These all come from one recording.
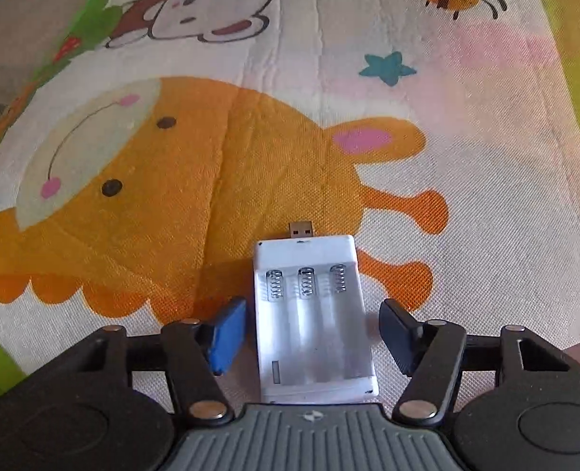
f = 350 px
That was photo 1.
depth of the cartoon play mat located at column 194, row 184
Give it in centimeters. 20.4
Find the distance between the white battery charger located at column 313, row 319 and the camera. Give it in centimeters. 14.9
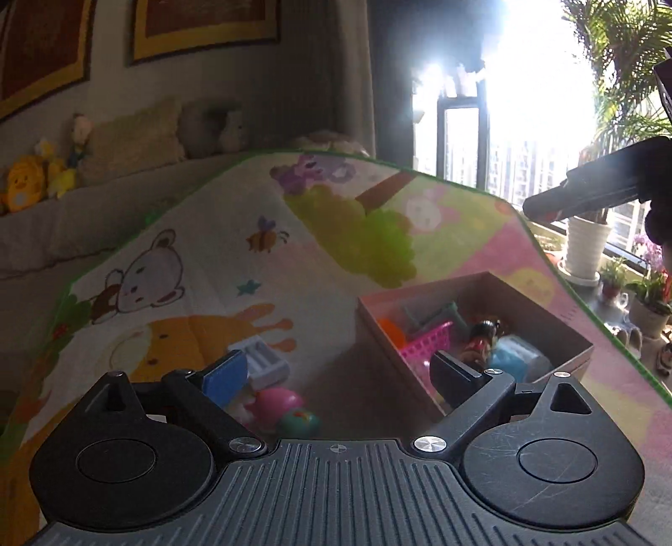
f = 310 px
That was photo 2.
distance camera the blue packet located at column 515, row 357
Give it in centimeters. 27.3
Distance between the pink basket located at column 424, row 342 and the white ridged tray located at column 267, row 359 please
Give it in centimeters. 17.3
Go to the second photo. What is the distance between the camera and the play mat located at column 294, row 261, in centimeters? 55.6
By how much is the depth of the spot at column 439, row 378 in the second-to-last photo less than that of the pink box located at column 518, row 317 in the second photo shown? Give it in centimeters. 28.5
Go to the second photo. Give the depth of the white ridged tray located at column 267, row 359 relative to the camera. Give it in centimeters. 34.0
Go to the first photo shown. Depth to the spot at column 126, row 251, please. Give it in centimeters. 18.1
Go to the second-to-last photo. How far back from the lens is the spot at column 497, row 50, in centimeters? 22.3
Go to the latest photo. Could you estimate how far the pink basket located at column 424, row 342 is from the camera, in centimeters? 29.0
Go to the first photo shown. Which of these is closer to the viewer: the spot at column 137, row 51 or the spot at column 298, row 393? spot at column 298, row 393
